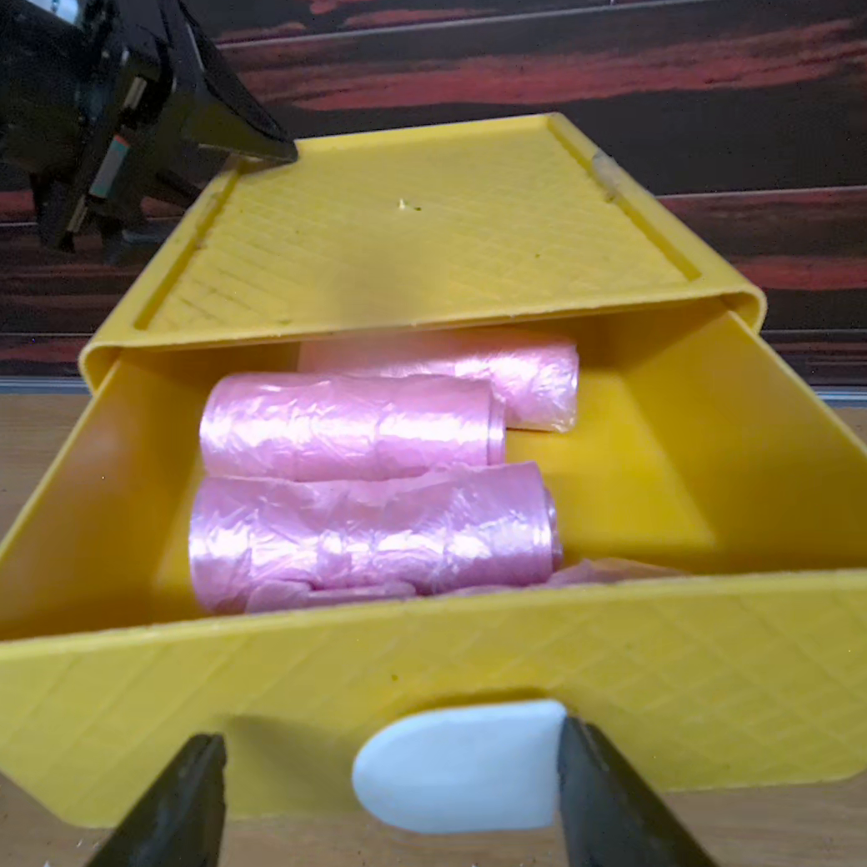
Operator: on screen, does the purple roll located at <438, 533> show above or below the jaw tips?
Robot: The purple roll located at <438, 533> appears above the jaw tips in the photo.
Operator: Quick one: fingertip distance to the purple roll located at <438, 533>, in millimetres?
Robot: Around 50 millimetres to the purple roll located at <438, 533>.
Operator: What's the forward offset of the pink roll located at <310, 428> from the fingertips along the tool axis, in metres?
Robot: Looks like 0.083 metres.
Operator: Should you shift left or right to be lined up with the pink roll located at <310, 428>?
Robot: Confirmed: left.
